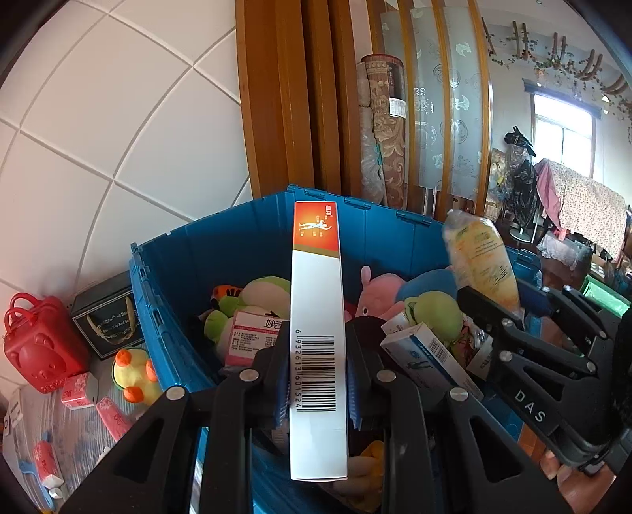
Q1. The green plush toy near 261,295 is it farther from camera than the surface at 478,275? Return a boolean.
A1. true

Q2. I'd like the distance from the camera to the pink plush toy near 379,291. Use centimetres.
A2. Somewhere near 36.0 centimetres.

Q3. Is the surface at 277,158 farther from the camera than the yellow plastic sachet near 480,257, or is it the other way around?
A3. The surface at 277,158 is farther.

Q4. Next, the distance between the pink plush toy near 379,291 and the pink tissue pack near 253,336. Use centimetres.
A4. Around 19.7 centimetres.

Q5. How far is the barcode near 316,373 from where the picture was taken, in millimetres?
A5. Approximately 89 millimetres.

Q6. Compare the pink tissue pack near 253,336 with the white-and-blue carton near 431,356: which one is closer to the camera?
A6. The nearer one is the white-and-blue carton.

